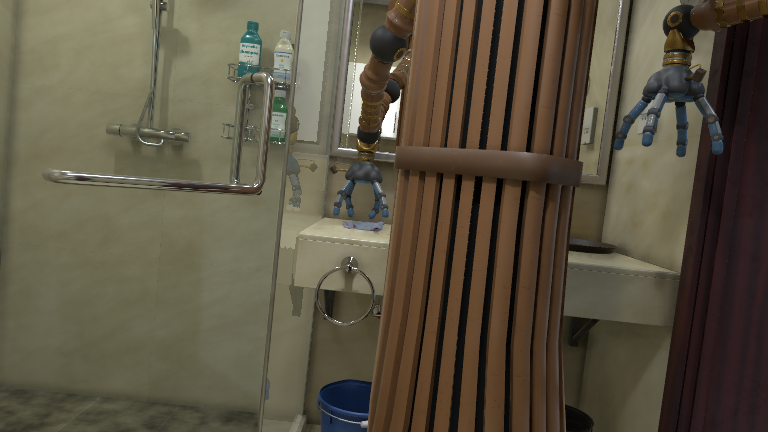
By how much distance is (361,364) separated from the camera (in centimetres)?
218.5

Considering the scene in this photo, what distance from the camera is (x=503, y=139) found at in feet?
3.383

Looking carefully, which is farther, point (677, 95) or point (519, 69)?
point (677, 95)

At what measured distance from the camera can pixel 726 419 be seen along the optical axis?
4.883 ft

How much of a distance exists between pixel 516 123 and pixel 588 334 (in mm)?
1434

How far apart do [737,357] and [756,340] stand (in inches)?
2.56

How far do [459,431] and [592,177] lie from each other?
4.421 ft

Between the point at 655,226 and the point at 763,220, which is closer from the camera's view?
the point at 763,220

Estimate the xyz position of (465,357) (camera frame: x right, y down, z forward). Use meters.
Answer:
(0.149, 0.259, 1.044)

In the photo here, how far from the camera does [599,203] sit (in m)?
2.138

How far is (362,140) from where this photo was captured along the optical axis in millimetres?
1981

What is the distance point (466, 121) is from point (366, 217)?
3.606ft

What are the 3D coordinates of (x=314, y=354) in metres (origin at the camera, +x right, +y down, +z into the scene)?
(-0.266, 0.530, 2.183)

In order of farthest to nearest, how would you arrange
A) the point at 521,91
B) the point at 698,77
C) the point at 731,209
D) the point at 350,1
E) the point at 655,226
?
the point at 350,1 → the point at 655,226 → the point at 731,209 → the point at 698,77 → the point at 521,91

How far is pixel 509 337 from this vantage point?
1029 millimetres

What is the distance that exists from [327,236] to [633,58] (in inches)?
51.21

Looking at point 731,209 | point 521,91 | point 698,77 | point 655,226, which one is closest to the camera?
point 521,91

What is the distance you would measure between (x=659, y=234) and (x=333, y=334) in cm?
118.8

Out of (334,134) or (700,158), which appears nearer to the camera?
(700,158)

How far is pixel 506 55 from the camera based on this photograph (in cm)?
100.6

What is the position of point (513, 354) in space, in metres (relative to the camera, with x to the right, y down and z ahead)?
(0.230, 0.246, 1.013)

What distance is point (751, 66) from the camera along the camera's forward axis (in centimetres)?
142.0

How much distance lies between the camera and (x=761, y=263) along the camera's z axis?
146.1 cm
